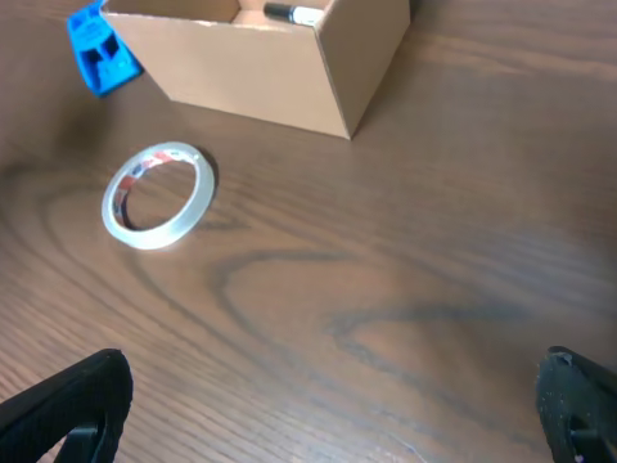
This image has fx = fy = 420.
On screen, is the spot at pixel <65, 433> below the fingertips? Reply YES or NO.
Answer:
YES
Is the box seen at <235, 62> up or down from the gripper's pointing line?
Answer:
up
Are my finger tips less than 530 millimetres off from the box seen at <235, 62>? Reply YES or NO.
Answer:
YES
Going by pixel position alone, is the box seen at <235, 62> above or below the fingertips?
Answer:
above
